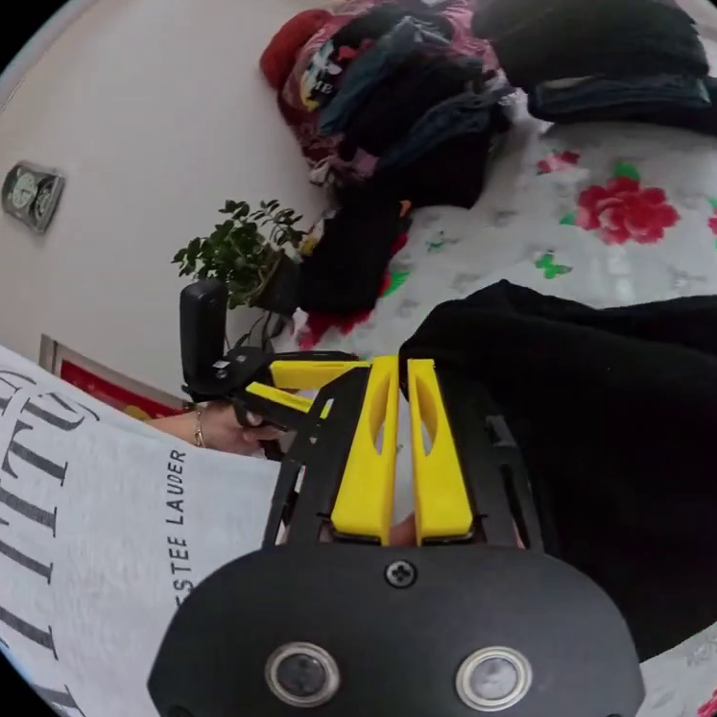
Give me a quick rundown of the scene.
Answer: Someone in a light printed top is working with hand-held grippers that have yellow fingers. Piles of clothes sit on a white floral cover, with a black garment laid out close by. There's also a leafy plant near a plain pale wall.
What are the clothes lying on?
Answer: They're on a white cover printed with red flowers and green details.
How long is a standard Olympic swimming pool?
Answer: 50 metres
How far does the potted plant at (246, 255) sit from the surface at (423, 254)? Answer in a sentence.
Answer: From the surface at (423, 254) to the potted plant at (246, 255) it is 69.1 centimeters.
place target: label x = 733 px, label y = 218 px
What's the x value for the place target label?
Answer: 733 px
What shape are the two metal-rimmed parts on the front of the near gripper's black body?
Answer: They're both round.
